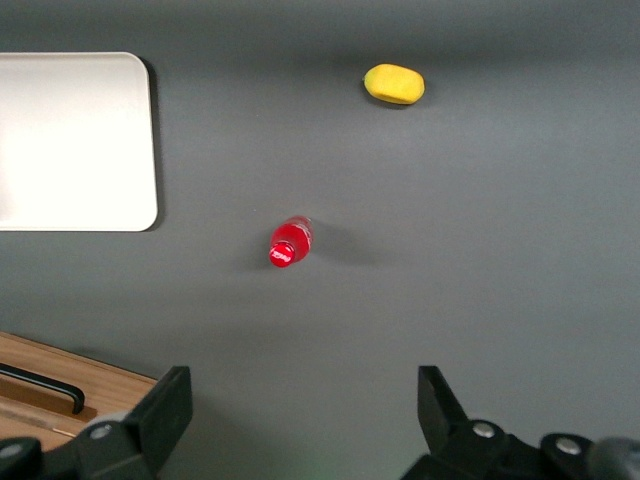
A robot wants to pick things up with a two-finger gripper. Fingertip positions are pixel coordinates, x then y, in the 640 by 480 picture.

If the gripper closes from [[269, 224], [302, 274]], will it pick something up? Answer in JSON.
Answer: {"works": true}

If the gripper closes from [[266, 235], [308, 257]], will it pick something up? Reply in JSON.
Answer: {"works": true}

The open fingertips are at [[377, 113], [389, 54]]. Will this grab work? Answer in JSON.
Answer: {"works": true}

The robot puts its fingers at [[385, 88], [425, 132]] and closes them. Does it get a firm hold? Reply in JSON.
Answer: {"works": false, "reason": "finger_hits_object"}

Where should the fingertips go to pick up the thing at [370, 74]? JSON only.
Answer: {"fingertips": [[387, 109], [398, 63]]}

